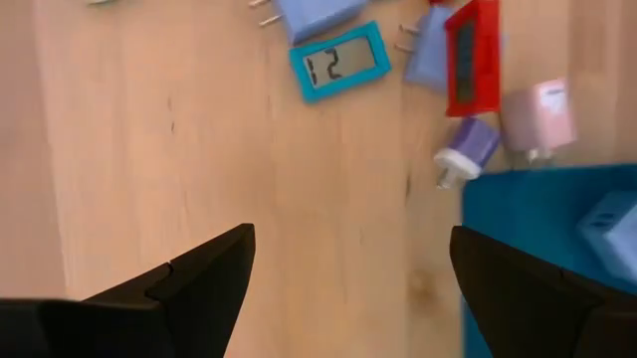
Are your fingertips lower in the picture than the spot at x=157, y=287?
No.
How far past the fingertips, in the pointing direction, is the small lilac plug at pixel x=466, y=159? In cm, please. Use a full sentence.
The small lilac plug at pixel x=466, y=159 lies ahead of the gripper tips, along the gripper axis, by 11.2 cm.
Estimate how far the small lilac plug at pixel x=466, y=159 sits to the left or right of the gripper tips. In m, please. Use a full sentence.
The horizontal offset in the image from the tool tip to the small lilac plug at pixel x=466, y=159 is 0.087 m to the right.
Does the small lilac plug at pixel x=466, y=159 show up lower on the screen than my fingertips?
No.
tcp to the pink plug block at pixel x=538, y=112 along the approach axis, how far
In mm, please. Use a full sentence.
Along the gripper's pointing direction, the pink plug block at pixel x=538, y=112 lies ahead of the fingertips by 118 mm.
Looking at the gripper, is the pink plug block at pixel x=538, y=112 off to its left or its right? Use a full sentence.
To line up with the pink plug block at pixel x=538, y=112, the gripper must shift right.
